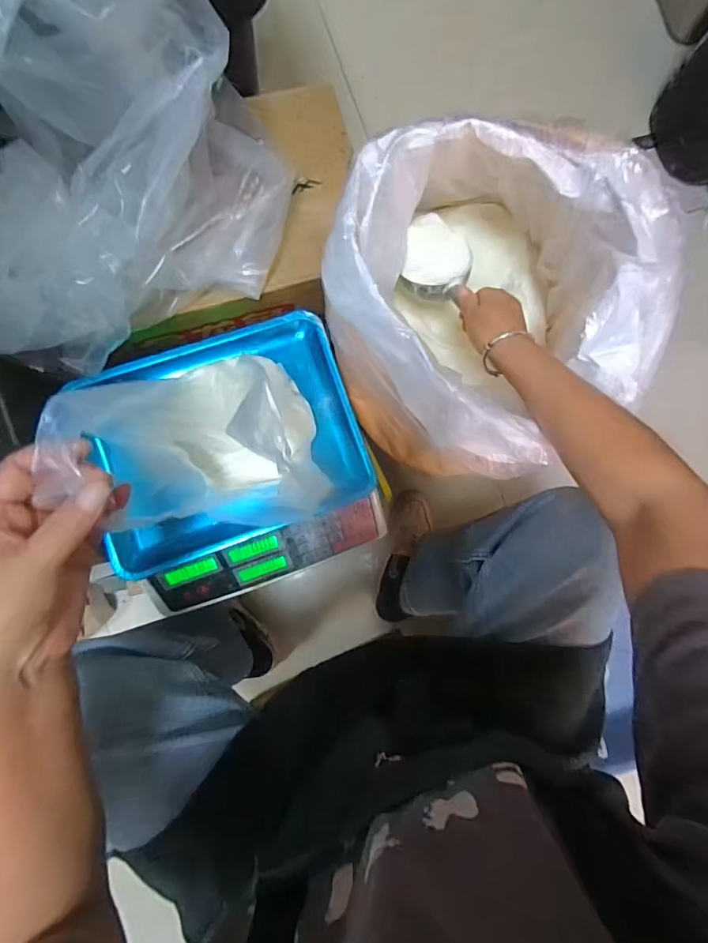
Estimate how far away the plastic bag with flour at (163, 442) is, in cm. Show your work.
Opposite edges: (33, 456), (316, 431)
True size ~ 23.3 cm
Apparent size = sqrt((316 - 33)**2 + (456 - 431)**2) = 284 px
Focal length ~ 450 px
Distance from the camera = focal length * true size / apparent size = 450 * 23.3 / 284 = 36.9 cm
